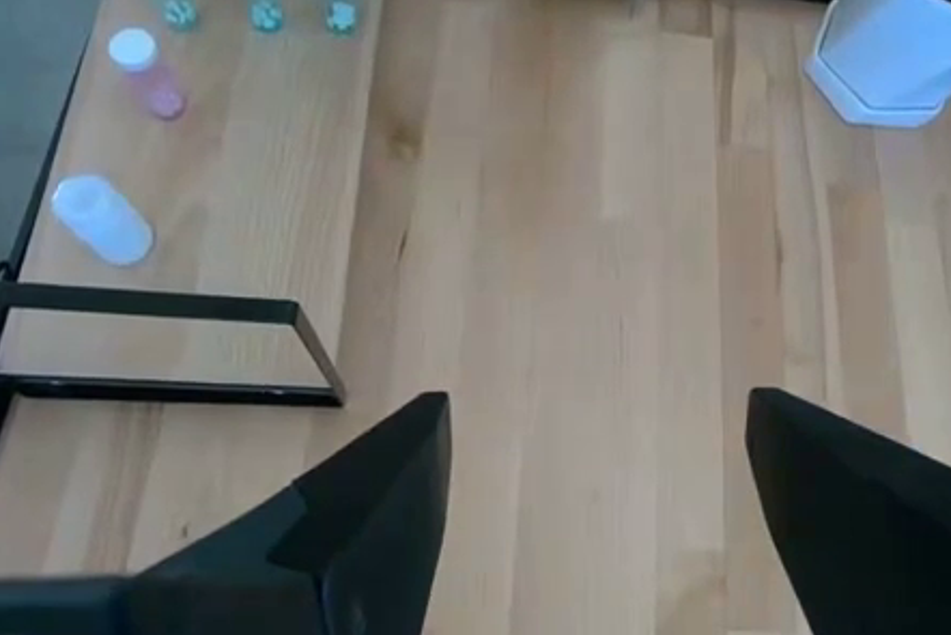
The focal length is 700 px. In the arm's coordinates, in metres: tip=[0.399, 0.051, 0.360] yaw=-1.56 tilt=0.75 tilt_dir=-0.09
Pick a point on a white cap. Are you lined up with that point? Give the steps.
White cap: at (132, 44)
Where the gripper would land if it went straight down: (498, 543)
Gap right in the image ≈ -0.236 m
Gap up in the image ≈ 0.278 m
Image right, in the arm's axes = (cos(yaw), sin(yaw)) = (cos(-1.56), sin(-1.56)) = (0.011, -1.000)
Image up, in the arm's axes = (-sin(yaw), cos(yaw)) = (1.000, 0.011)
Move = gap right × image right + gap up × image up = -0.236 × (0.011, -1.000) + 0.278 × (1.000, 0.011) = (0.275, 0.239) m
Goal = tip + move = (0.399, 0.051) + (0.275, 0.239) = (0.674, 0.290) m
Length of the move = √(0.275² + 0.239²) = 0.364 m
Lined up (within 0.02 m)? 0.364 ≥ 0.02, so no
